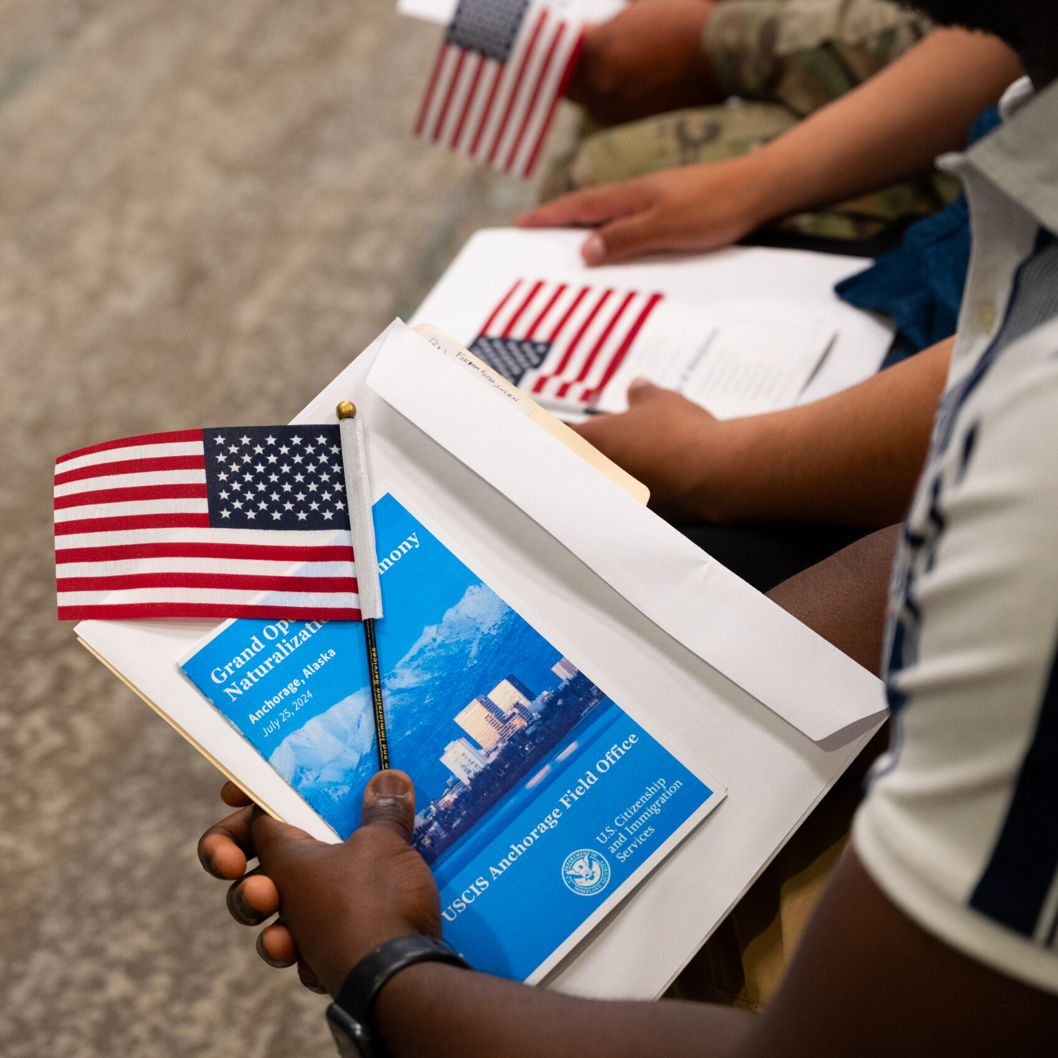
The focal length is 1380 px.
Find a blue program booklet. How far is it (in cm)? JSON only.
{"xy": [465, 748], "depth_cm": 65.7}
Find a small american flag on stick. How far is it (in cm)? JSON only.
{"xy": [205, 525], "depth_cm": 68.6}
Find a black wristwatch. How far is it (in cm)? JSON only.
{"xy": [372, 983], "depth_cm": 59.2}
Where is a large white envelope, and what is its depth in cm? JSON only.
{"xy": [587, 635], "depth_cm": 66.5}
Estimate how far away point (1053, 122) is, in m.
0.479
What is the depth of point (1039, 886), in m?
0.426
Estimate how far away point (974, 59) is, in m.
0.909
